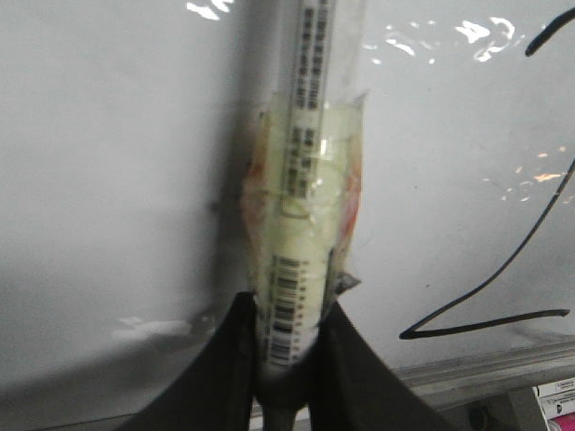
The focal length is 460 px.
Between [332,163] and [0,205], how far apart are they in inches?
2.81

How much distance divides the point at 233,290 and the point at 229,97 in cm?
5.5

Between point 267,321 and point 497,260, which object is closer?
point 267,321

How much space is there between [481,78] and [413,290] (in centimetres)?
7.3

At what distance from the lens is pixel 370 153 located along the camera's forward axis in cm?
12.7

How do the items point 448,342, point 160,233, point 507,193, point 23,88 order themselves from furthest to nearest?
point 448,342 → point 507,193 → point 160,233 → point 23,88

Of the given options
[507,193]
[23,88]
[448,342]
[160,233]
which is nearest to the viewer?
[23,88]

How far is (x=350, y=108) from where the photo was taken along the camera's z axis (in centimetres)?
8.8

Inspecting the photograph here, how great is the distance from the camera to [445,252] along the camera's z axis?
15.8cm

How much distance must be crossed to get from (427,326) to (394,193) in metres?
0.062

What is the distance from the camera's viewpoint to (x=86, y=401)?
0.131 m

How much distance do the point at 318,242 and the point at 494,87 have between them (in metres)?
0.080

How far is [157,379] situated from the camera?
136 millimetres

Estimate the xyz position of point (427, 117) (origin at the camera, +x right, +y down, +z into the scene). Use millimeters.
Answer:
(39, -28, 129)

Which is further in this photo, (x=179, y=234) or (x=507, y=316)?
(x=507, y=316)

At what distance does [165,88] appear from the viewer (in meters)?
0.099

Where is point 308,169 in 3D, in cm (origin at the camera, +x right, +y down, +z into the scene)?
(0.4, -0.9, 8.7)

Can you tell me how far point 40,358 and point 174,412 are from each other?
72mm

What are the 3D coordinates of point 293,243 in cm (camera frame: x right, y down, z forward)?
(0.1, 0.5, 9.1)

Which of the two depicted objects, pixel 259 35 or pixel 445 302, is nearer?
pixel 259 35

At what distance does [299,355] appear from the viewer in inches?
3.79

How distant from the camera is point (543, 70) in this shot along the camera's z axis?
136 millimetres

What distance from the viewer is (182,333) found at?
0.131 metres
